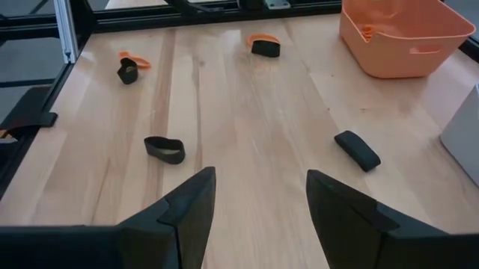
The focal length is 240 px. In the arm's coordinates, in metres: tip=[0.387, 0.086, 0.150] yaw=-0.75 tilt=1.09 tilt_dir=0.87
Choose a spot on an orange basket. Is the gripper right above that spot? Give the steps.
Orange basket: at (394, 44)
Going straight down, the gripper lands at: (267, 267)
Gap right in the image ≈ 0.199 m
Gap up in the image ≈ 0.267 m
Image right, in the arm's axes = (cos(yaw), sin(yaw)) = (cos(-0.75), sin(-0.75)) = (0.732, -0.682)
Image up, in the arm's axes = (-sin(yaw), cos(yaw)) = (0.682, 0.732)
Move = gap right × image right + gap up × image up = 0.199 × (0.732, -0.682) + 0.267 × (0.682, 0.732) = (0.328, 0.060) m
New position = tip + move = (0.387, 0.086) + (0.328, 0.060) = (0.715, 0.146) m
Length of the move = √(0.328² + 0.060²) = 0.333 m
Lined up (within 0.02 m)? 0.333 ≥ 0.02, so no
